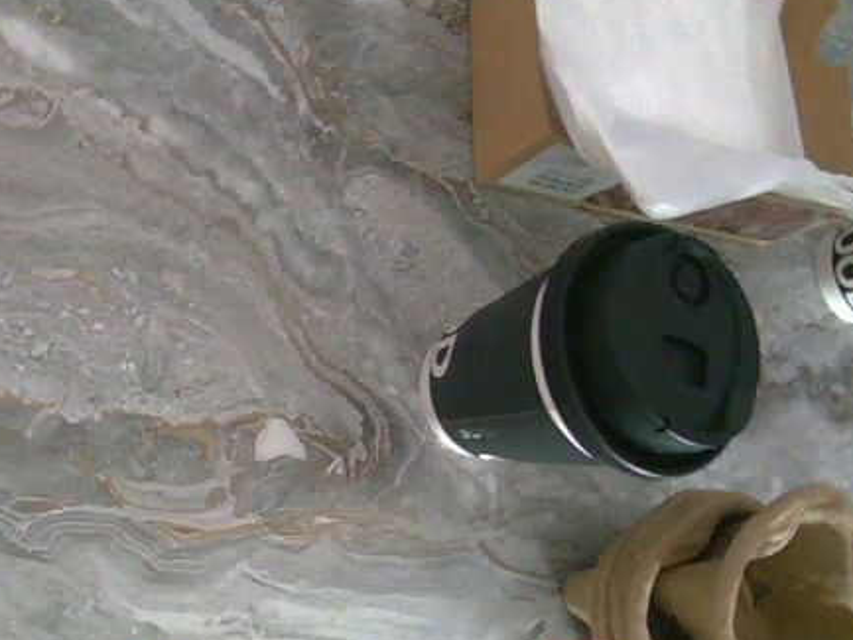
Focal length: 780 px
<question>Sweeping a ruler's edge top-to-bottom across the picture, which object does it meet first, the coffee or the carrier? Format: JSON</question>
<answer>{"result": "the coffee"}</answer>
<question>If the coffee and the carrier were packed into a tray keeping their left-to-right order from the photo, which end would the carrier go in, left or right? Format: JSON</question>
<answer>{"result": "right"}</answer>
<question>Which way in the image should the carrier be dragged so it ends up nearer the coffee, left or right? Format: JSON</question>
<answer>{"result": "left"}</answer>
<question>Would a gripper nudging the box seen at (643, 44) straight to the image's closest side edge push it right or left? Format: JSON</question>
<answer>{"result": "right"}</answer>
